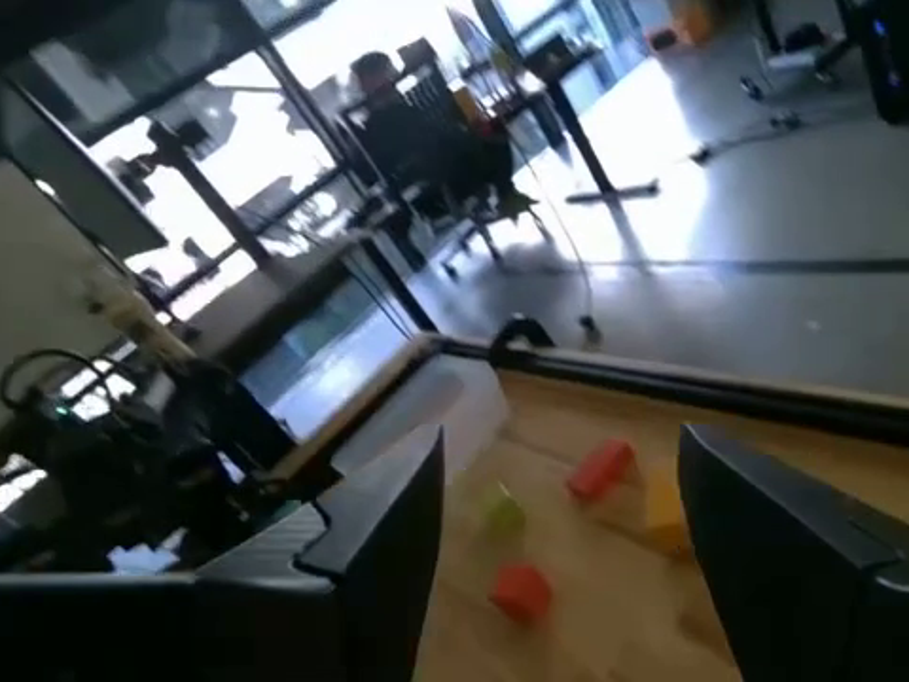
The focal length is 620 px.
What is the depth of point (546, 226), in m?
3.638
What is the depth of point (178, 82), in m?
3.069
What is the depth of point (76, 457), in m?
0.540
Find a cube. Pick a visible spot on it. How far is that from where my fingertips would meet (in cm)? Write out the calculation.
Where the fingertips would meet: pixel (568, 447), depth ≈ 10.9 cm
Cube: pixel (521, 593), depth ≈ 45.8 cm
Forward = object depth - fingertip depth = 45.8 - 10.9 = 34.9 cm
Right of the fingertips ≈ -0.1 cm
Down from the fingertips ≈ 16.9 cm
Straight-line distance = √(forward² + right² + down²) = √(34.9² + (-0.1)² + 16.9²) = 38.8 cm
